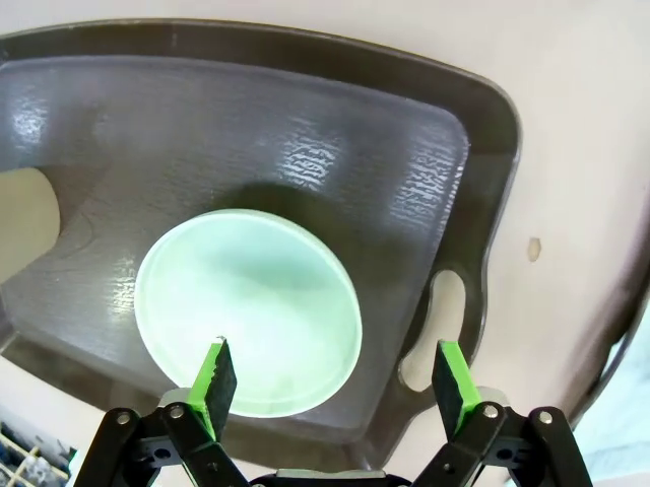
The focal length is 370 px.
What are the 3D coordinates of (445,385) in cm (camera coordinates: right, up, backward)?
(4.1, -4.7, -11.7)

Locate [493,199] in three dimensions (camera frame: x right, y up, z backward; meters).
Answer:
(0.083, 0.025, -0.170)

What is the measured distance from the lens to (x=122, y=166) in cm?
19.7

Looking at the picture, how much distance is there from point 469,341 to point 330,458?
0.154 m

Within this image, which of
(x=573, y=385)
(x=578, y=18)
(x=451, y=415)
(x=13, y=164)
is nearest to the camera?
(x=451, y=415)

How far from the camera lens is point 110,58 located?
0.175 meters

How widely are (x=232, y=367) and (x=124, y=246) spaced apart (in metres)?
0.134

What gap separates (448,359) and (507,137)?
0.110 metres

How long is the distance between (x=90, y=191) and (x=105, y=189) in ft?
0.043

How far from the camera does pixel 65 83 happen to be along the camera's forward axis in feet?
0.591

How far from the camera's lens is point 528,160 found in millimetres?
182

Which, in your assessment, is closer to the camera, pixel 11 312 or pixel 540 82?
pixel 540 82

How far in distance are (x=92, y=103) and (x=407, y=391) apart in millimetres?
273

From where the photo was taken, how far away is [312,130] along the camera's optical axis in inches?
7.31

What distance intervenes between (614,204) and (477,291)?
0.118m

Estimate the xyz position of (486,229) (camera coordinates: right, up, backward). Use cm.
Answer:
(8.1, 1.0, -17.4)

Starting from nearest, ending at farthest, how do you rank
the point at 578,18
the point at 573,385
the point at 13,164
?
the point at 578,18 → the point at 13,164 → the point at 573,385

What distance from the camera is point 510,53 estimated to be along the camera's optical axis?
0.532 ft

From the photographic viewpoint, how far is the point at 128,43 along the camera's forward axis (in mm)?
162

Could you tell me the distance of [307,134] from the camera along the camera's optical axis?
0.186m

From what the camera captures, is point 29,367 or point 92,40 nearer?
point 92,40

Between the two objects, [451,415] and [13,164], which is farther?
[13,164]

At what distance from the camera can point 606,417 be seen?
0.235 metres
